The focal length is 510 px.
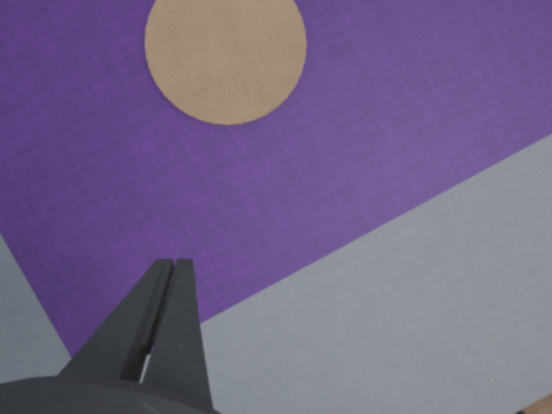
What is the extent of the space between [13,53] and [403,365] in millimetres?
289

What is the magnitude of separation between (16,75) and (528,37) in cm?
29.8

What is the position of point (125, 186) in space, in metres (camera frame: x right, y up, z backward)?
(-0.086, 0.012, -0.299)

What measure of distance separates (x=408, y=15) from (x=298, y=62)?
0.072 m

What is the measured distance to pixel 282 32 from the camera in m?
0.294

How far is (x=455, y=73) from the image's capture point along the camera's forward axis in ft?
0.988

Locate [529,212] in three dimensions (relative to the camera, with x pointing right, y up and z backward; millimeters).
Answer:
(153, -3, -306)

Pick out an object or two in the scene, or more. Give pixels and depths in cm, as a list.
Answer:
- coaster (225,55): 29.4 cm

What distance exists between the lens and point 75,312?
0.987 feet

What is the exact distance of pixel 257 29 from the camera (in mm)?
294

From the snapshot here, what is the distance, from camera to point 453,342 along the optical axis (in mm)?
307

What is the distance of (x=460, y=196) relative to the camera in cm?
30.4

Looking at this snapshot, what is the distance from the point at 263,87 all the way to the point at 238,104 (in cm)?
1.7

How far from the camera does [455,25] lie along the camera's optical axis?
0.985ft

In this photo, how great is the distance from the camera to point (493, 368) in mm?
309
